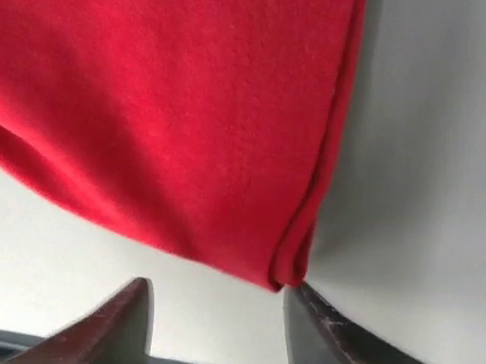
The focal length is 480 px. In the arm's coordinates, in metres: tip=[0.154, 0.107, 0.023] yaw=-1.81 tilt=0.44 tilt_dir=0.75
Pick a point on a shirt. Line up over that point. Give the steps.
Shirt: at (146, 83)
Spot straight below the gripper: (220, 279)
Error right in the picture ≈ -0.020 m
Error up in the picture ≈ 0.061 m
Picture right, in the arm's axes = (cos(yaw), sin(yaw)) = (cos(-1.81), sin(-1.81)) = (-0.237, -0.972)
Picture up, in the arm's axes = (-sin(yaw), cos(yaw)) = (0.972, -0.237)
Move = error right · picture right + error up · picture up = -0.020 · (-0.237, -0.972) + 0.061 · (0.972, -0.237) = (0.064, 0.005) m
Goal = tip + move = (0.154, 0.107) + (0.064, 0.005) = (0.218, 0.112) m
Length of the move = √(0.064² + 0.005²) = 0.064 m
Lined up before moving (within 0.02 m)? 0.064 ≥ 0.02, so no
